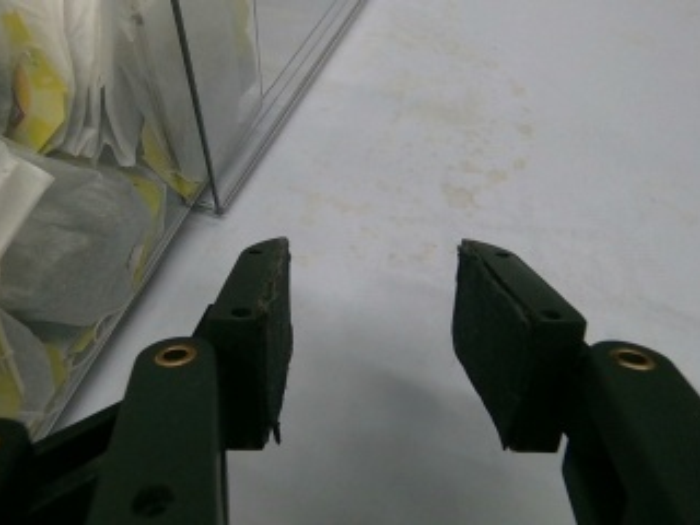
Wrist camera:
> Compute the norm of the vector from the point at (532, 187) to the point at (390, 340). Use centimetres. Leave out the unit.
8.3
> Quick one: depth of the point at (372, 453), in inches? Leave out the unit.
4.4
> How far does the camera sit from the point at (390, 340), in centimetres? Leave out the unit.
13.0
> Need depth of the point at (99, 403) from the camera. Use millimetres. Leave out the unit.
114
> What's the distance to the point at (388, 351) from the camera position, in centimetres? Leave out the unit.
12.8
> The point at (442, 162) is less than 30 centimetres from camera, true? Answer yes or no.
Yes.
